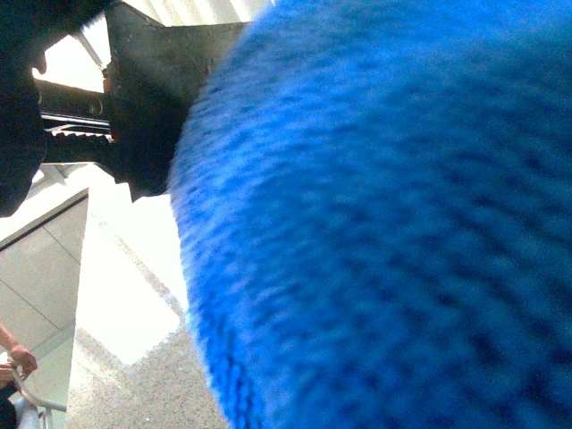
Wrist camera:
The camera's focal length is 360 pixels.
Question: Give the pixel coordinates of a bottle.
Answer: bottle not visible

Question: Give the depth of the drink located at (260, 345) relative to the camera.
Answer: drink not visible

Question: How far from the camera would you say pixel (92, 341) is?
Answer: 28.3 in

Question: Any towel in view?
Answer: yep

Question: Next, the distance between pixel (323, 214) and pixel (430, 108).
Answer: 1.1 in

